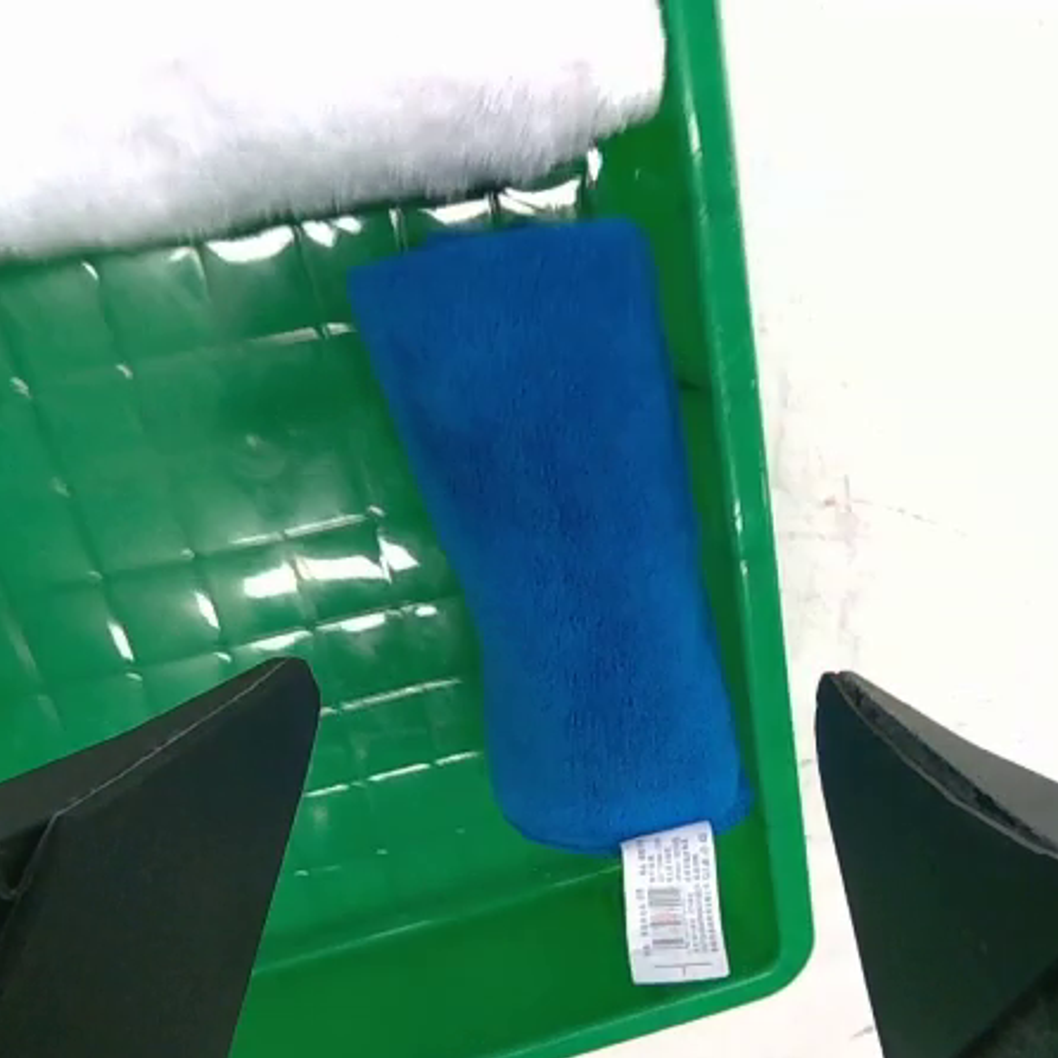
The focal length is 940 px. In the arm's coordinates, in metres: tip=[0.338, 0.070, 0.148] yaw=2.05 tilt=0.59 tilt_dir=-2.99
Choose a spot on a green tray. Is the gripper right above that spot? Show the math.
Green tray: at (77, 475)
Spot straight below the gripper: (504, 542)
Gap right in the picture ≈ -0.110 m
Gap up in the picture ≈ 0.010 m
Picture right, in the arm's axes = (cos(yaw), sin(yaw)) = (cos(2.05), sin(2.05)) = (-0.461, 0.887)
Picture up, in the arm's axes = (-sin(yaw), cos(yaw)) = (-0.887, -0.461)
Move = gap right × picture right + gap up × picture up = -0.110 × (-0.461, 0.887) + 0.010 × (-0.887, -0.461) = (0.042, -0.102) m
Target = tip + move = (0.338, 0.070) + (0.042, -0.102) = (0.380, -0.032) m
Distance to move = √(0.042² + (-0.102)²) = 0.110 m
Lined up (within 0.02 m)? 0.110 ≥ 0.02, so no
